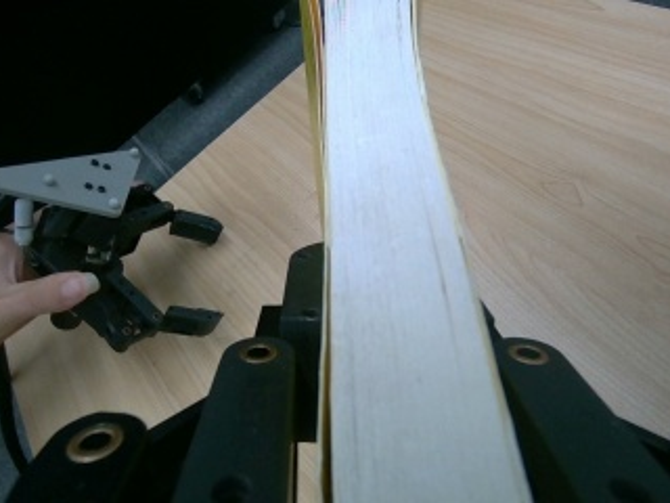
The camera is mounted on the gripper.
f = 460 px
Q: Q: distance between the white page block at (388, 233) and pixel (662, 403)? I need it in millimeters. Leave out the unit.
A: 239
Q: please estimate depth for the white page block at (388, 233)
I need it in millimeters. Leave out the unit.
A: 79
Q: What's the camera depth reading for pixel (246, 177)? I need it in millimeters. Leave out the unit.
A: 425
